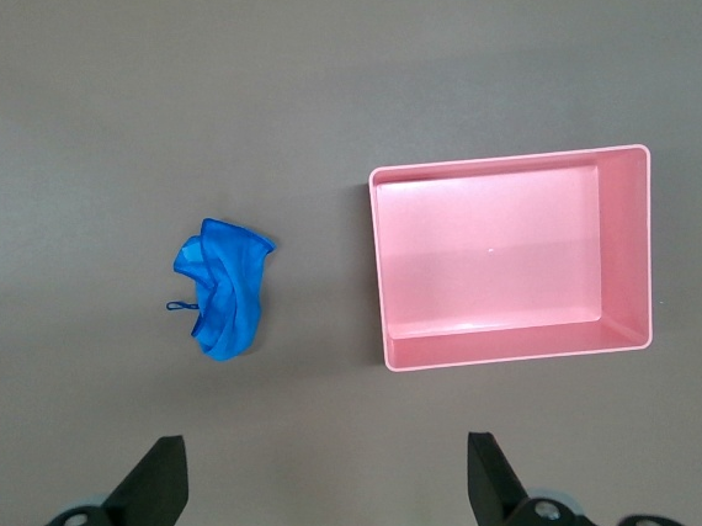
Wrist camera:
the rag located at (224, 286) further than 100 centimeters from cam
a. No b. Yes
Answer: a.
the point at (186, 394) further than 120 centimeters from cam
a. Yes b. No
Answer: b.
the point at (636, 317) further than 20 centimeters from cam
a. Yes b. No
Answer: a.
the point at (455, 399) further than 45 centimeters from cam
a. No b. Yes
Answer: b.
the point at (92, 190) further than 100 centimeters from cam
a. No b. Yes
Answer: a.
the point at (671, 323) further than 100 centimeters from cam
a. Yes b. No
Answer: b.
